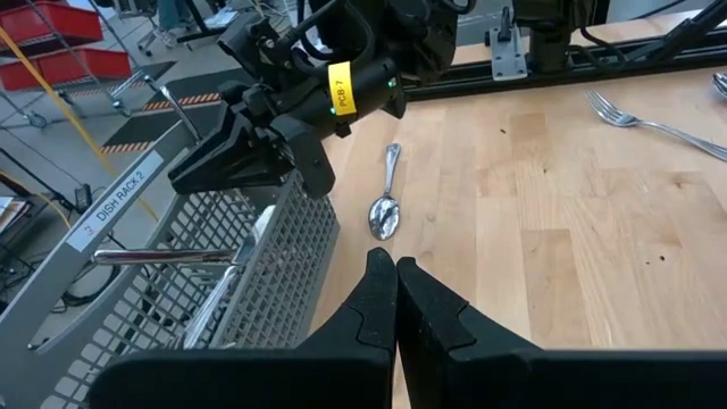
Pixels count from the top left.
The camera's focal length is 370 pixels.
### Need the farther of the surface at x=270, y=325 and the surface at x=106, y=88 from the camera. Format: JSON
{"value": "surface at x=106, y=88"}

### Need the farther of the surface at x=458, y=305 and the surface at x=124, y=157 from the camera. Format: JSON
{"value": "surface at x=124, y=157"}

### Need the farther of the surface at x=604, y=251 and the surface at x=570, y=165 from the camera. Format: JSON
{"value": "surface at x=570, y=165"}

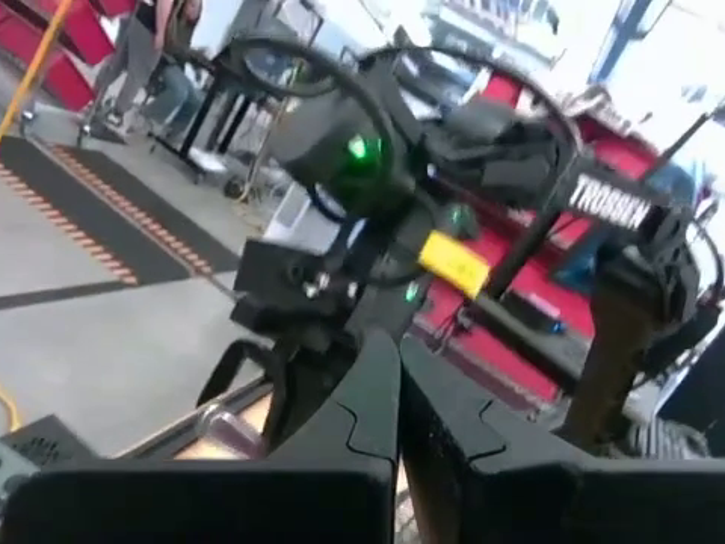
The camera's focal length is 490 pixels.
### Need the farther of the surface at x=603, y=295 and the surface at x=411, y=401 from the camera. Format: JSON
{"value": "surface at x=603, y=295"}

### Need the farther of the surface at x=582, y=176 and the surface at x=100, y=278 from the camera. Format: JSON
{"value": "surface at x=100, y=278"}

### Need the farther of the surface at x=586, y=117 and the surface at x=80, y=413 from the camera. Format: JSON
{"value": "surface at x=586, y=117"}

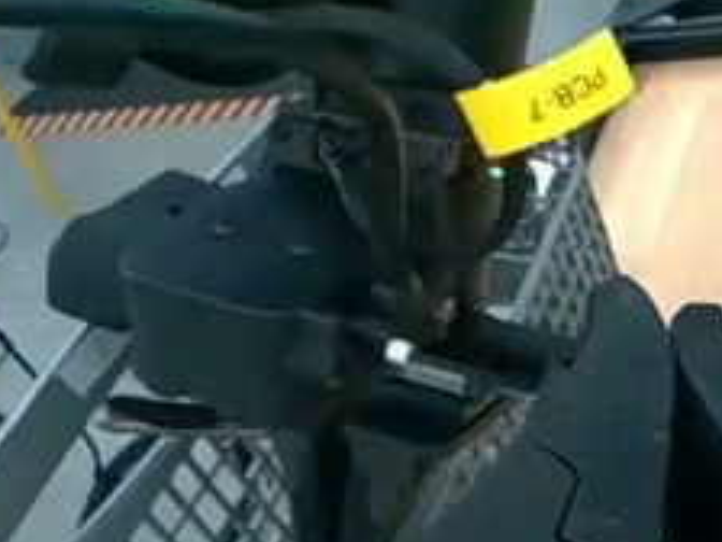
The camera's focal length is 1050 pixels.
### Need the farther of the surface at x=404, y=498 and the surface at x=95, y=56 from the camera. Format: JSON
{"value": "surface at x=404, y=498"}

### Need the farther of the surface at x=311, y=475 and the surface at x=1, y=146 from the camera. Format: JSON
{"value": "surface at x=1, y=146"}

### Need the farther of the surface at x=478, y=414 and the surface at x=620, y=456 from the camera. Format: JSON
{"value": "surface at x=478, y=414"}

